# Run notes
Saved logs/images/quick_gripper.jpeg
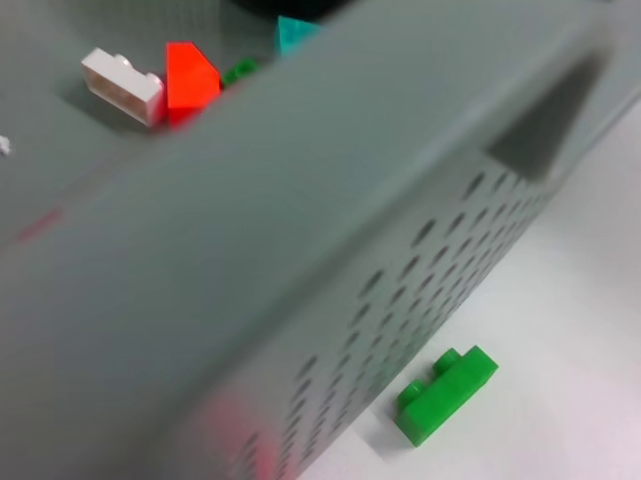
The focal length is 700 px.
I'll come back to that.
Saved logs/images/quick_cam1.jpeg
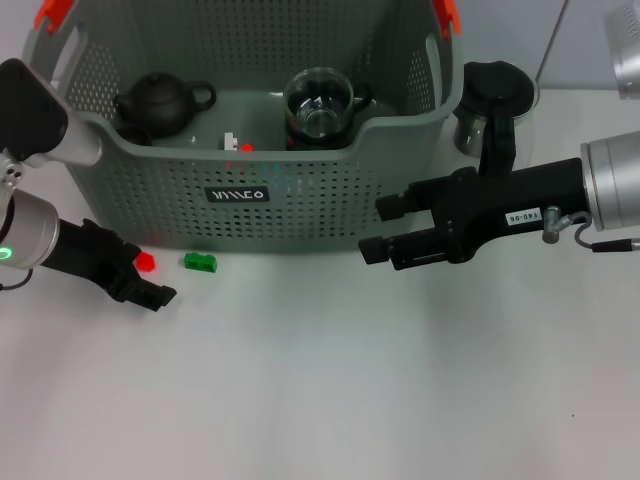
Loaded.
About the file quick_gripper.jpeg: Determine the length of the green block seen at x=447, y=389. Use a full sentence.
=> In the real world, the longest dimension of the green block seen at x=447, y=389 is about 1.4 inches.
